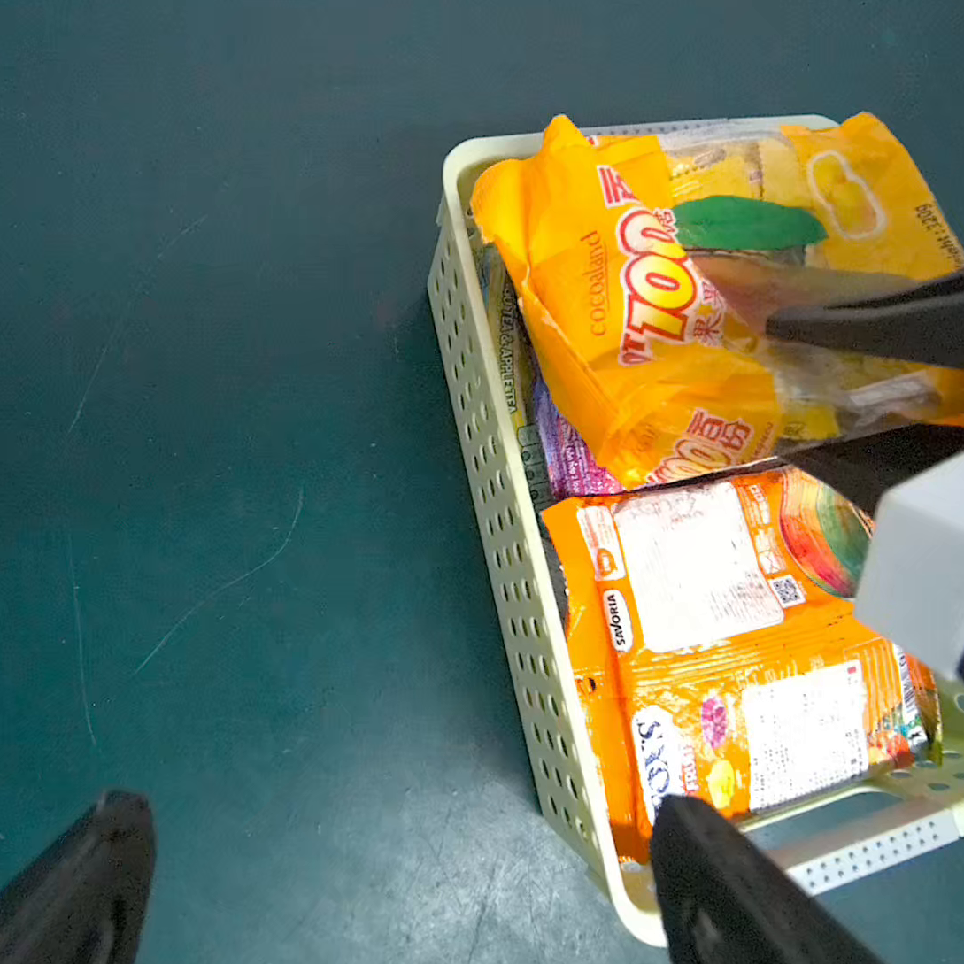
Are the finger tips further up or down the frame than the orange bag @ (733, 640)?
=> Down.
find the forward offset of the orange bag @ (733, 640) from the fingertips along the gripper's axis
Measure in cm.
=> Approximately 12.7 cm.
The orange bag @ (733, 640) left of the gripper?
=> no
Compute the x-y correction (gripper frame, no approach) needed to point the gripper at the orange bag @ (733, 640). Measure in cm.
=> 13.4 cm to the right / 7.0 cm down.
